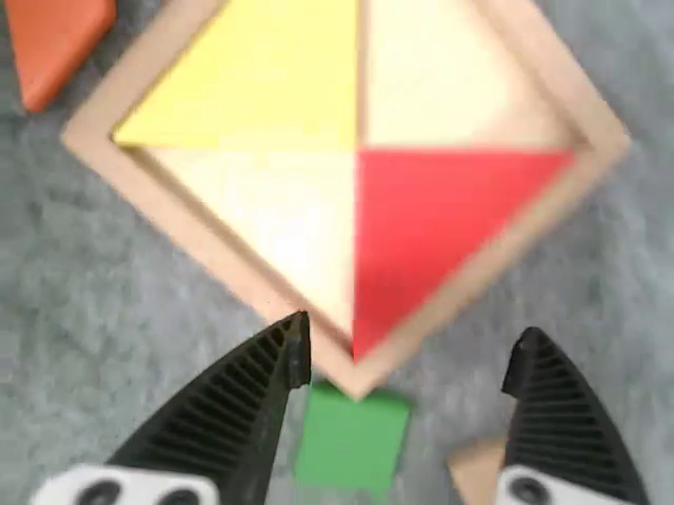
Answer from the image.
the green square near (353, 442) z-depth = 16.8 cm
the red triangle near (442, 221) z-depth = 15.1 cm
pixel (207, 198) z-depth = 14.7 cm
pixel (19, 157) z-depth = 14.2 cm
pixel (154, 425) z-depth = 8.5 cm
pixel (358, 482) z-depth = 17.3 cm
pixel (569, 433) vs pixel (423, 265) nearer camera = pixel (569, 433)
